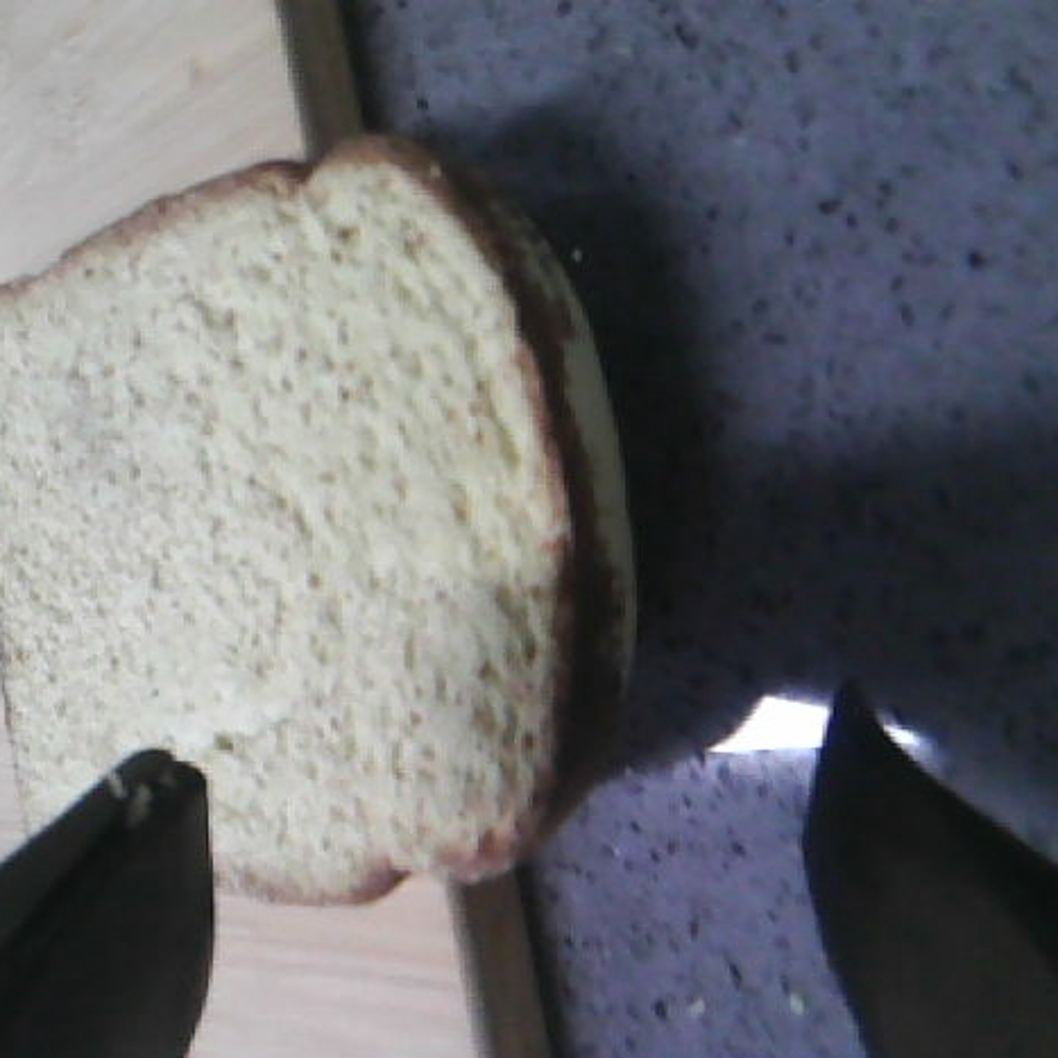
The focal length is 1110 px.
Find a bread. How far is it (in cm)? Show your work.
Position in the image: (286, 440)
Endpoints: (233, 175), (372, 896)
Size in the image = √((372 − 233)² + (896 − 175)²) = 734 px
Actual size ≈ 10.9 cm
Depth = focal length × actual size ÷ size in the image = 1110 × 10.9 ÷ 734 = 16.5 cm
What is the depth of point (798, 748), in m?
0.157
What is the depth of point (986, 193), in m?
0.136
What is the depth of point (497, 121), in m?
0.179
